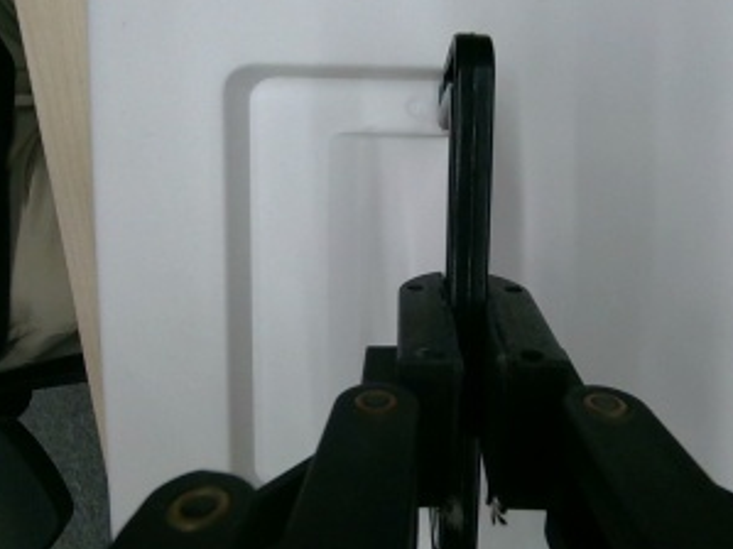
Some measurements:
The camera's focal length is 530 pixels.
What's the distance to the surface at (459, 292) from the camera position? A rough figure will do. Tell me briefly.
9 cm from the camera.

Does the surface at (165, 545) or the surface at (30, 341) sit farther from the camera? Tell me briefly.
The surface at (30, 341), I'd say.

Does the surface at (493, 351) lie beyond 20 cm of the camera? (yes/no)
no

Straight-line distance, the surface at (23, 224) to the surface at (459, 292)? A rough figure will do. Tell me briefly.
Looks like 39 cm.

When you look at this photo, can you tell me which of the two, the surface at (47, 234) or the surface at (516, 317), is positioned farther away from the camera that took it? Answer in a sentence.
The surface at (47, 234) is more distant.

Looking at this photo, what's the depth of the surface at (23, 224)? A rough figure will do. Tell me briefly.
Close to 39 cm.

